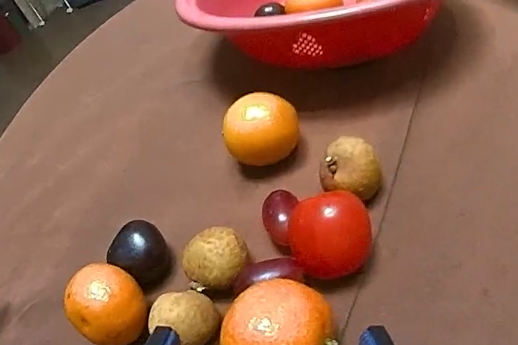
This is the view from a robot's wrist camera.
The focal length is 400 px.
<question>Would the small brown fruit near (351,165) have to move leftward in the picture to reach its centre?</question>
<answer>Yes</answer>
<question>In a NumPy image array indexed as img[row, col] with row 0 at the top, is the row index of the red tomato near (329,231) smaller than that of the big orange near (278,344)?</question>
<answer>Yes</answer>
